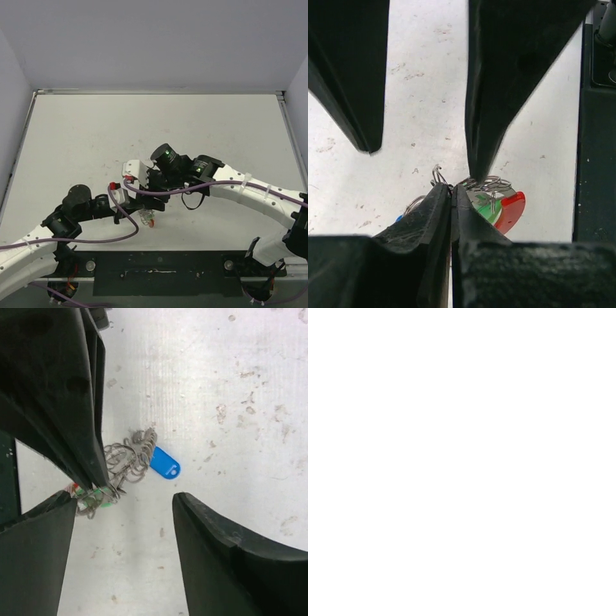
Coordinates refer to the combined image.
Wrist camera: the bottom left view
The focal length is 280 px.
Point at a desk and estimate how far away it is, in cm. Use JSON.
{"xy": [274, 404], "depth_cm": 30.3}
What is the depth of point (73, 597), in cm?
32.4
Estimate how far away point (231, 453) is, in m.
0.31
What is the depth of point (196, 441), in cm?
30.7
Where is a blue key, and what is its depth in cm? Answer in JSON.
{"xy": [164, 464], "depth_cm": 29.8}
